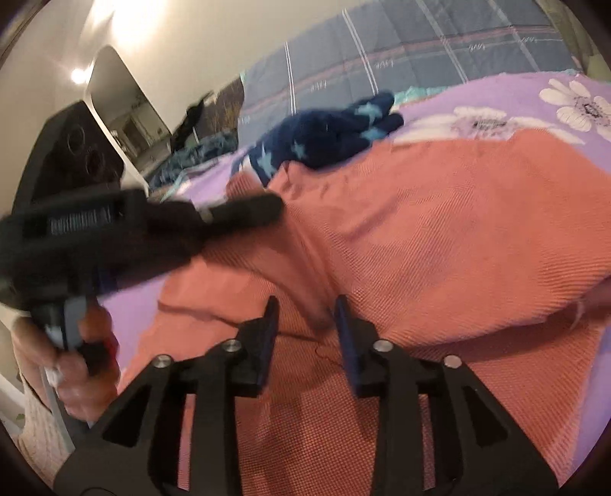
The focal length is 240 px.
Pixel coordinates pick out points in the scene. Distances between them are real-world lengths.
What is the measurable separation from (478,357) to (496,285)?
3.6 centimetres

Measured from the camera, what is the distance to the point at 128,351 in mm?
235

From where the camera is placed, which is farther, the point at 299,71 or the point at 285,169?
the point at 299,71

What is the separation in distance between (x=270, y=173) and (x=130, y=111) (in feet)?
13.29

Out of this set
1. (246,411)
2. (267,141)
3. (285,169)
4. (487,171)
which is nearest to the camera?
(246,411)

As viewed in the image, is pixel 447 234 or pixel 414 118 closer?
pixel 447 234

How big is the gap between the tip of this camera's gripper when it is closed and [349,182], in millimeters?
136

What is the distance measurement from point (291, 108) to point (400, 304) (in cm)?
86.3

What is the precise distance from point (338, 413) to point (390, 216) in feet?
0.42

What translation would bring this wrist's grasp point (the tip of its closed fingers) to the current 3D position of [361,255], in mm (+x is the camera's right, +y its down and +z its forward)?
(32, -28, 9)

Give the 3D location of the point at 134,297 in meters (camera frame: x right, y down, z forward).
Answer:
(-0.353, 0.116, 0.376)

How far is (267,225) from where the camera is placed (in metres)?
0.11

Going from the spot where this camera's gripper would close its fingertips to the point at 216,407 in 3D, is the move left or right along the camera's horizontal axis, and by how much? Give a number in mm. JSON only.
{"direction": "left", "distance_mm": 26}

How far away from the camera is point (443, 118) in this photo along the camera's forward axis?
0.25 metres

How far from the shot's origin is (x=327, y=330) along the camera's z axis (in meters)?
0.13

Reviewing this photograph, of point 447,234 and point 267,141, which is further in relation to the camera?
point 267,141

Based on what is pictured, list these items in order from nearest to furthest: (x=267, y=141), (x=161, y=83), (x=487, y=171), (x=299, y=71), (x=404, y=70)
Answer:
(x=487, y=171) → (x=267, y=141) → (x=404, y=70) → (x=299, y=71) → (x=161, y=83)

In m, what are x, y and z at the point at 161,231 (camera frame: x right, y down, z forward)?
(-0.054, -0.004, 0.075)

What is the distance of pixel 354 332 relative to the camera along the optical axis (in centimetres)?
9.0

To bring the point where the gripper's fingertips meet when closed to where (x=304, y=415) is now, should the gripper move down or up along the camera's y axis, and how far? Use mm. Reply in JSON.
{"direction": "down", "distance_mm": 50}

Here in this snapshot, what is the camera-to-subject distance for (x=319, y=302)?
0.415 ft

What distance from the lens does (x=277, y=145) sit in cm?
31.0

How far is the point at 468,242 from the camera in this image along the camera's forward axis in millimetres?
112

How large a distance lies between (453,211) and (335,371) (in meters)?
0.12

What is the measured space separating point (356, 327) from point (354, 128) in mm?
260

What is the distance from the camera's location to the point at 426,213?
0.14m

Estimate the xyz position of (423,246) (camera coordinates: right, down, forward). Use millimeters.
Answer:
(68, 3, 123)
